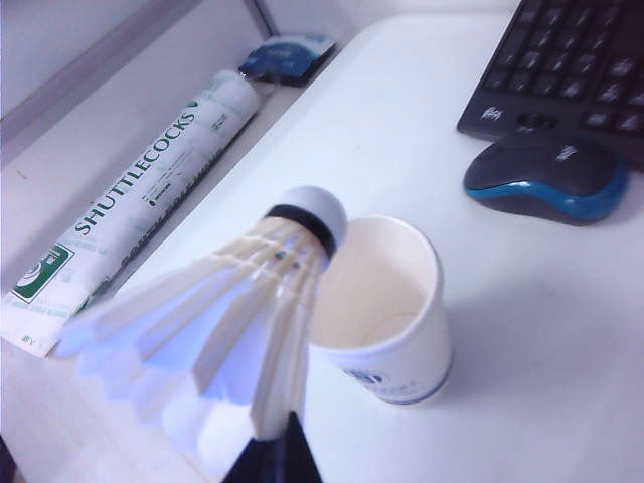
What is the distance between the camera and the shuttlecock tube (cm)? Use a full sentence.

Relative to the camera, the shuttlecock tube sits at a depth of 49.7 centimeters.

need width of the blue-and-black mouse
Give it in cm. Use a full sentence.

The width of the blue-and-black mouse is 5.2 centimeters.

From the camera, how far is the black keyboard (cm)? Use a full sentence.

In camera coordinates, the black keyboard has a depth of 31.5 centimeters.

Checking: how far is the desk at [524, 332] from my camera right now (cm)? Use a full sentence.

The z-distance from the camera to the desk is 25.1 centimeters.

